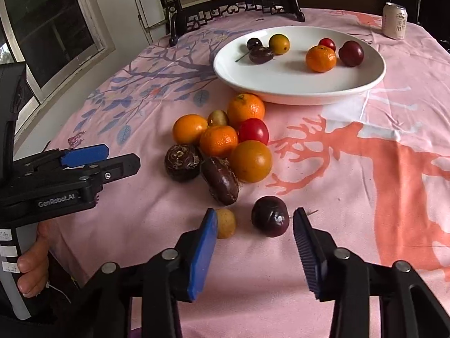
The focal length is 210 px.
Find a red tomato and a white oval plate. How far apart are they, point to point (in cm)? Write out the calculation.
Red tomato: at (252, 128), depth ~ 19.8 cm
White oval plate: at (285, 80), depth ~ 28.0 cm
Gap in the image plane ~ 9.2 cm
Depth gap = 28.0 - 19.8 = 8.2 cm
Distance = sqrt(gap in the image plane**2 + depth gap**2) = sqrt(9.2**2 + 8.2**2) = 12.3 cm
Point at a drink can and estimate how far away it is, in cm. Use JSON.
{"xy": [394, 20], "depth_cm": 34.3}
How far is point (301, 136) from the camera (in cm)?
21.6
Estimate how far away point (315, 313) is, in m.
0.108
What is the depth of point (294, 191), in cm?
17.9
